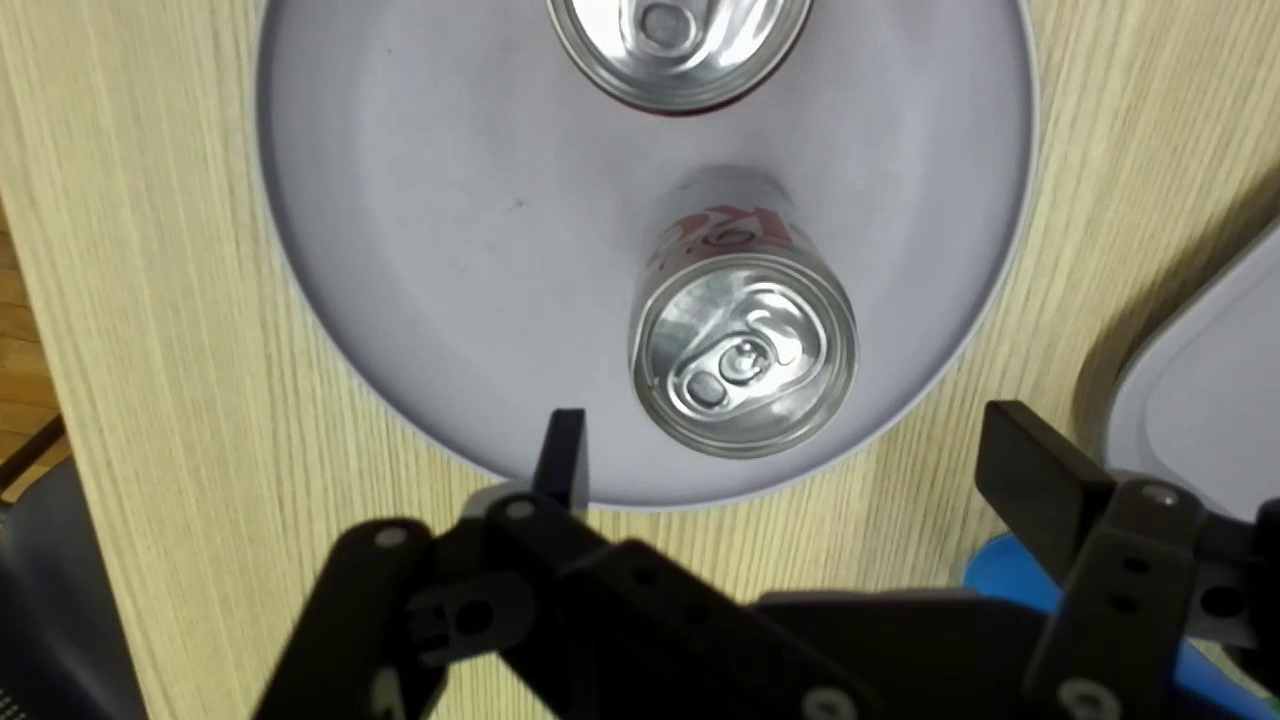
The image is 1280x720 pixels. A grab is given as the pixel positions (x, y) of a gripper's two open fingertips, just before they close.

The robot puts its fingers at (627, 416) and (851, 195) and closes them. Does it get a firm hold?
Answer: Yes

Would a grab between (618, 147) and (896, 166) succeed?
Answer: No

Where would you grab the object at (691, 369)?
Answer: [[597, 345], [877, 286]]

